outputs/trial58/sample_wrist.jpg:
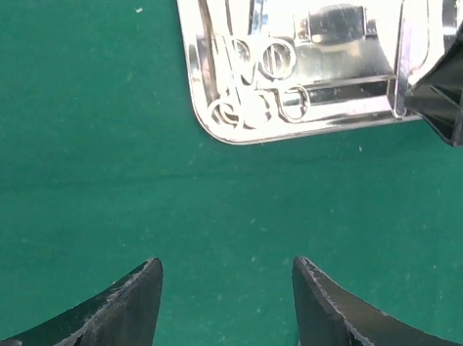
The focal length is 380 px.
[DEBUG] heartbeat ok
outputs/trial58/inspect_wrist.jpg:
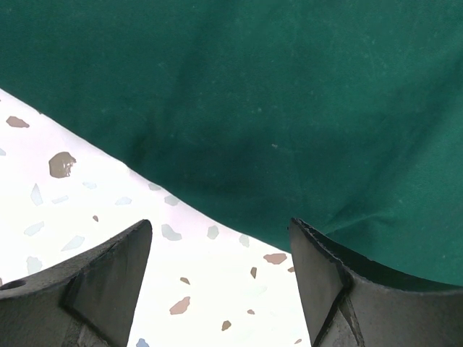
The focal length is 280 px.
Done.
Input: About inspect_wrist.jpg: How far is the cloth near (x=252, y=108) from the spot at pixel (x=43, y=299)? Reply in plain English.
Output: Somewhere around 15.3 centimetres.
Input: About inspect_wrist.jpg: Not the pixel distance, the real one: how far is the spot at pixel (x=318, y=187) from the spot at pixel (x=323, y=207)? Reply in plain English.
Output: About 1.9 centimetres apart.
